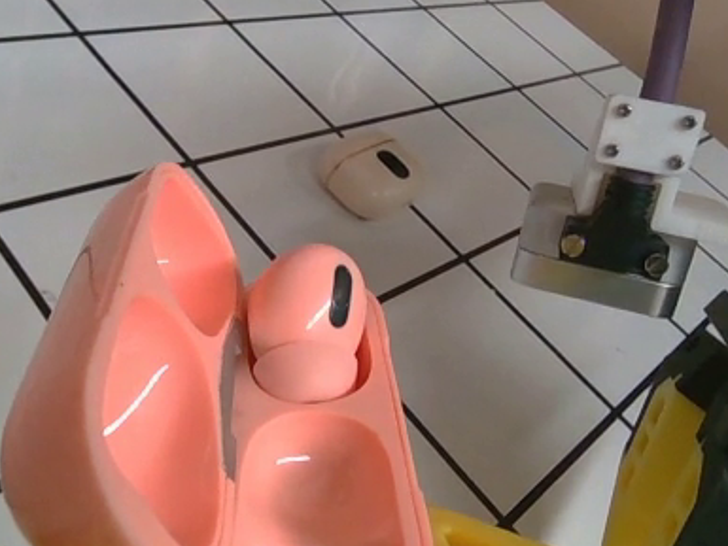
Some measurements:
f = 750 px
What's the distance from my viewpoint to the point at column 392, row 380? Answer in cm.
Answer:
It's about 9.0 cm away.
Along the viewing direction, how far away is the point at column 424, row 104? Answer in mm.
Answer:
It's 473 mm away.
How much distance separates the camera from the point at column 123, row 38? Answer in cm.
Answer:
37.7 cm, roughly.
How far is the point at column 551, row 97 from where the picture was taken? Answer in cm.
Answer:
It's roughly 57.0 cm from the lens.
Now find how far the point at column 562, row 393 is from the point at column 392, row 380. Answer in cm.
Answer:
They're about 26.9 cm apart.
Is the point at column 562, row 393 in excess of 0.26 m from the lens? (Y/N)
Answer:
Y.
